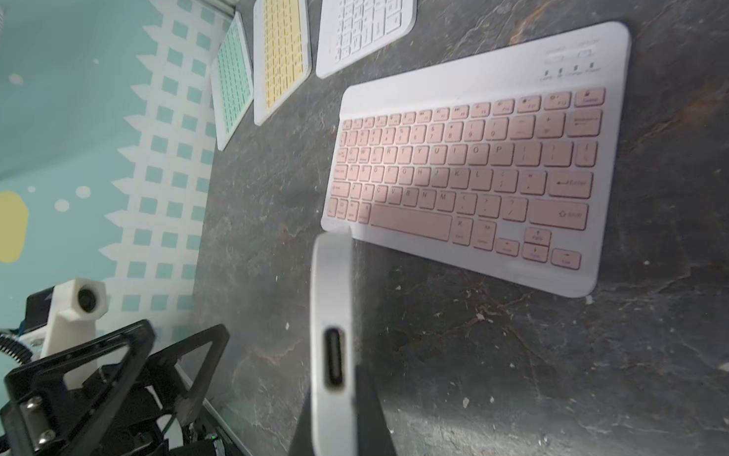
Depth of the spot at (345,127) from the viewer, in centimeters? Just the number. 36.3
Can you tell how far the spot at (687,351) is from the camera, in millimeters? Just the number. 171
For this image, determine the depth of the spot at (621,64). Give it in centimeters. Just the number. 19.4
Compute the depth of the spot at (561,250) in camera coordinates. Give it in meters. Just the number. 0.208
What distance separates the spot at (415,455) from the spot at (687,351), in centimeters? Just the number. 18.2
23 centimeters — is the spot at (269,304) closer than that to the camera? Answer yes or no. no
